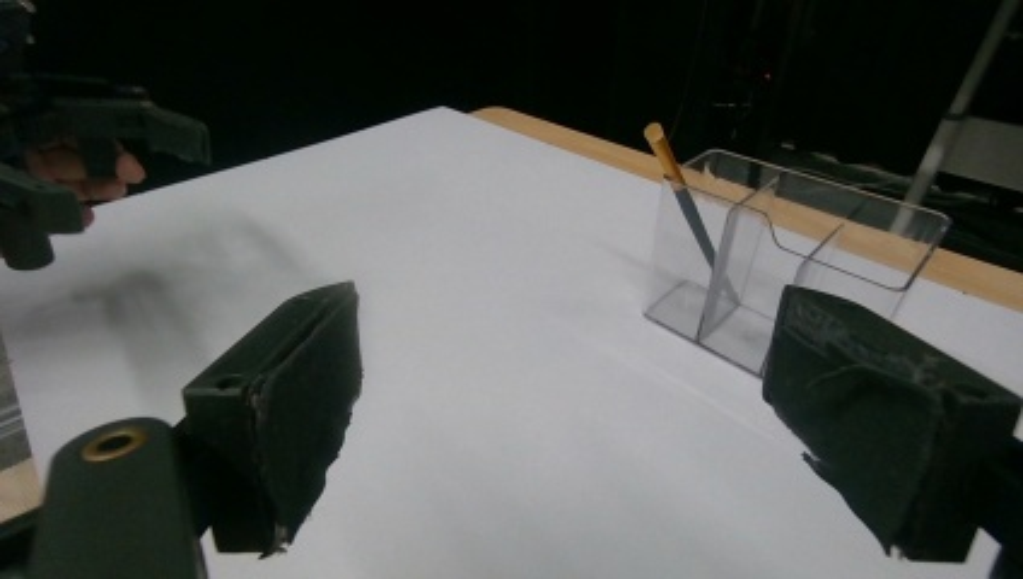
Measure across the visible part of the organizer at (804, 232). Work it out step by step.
Physical span ≈ 12.5 cm
Edge pixels: (654, 238), (895, 307)
Span in the image = √((895 − 654)² + (307 − 238)²) = 251 px
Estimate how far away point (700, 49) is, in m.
1.399
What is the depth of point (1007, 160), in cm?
127.9
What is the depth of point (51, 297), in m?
0.386
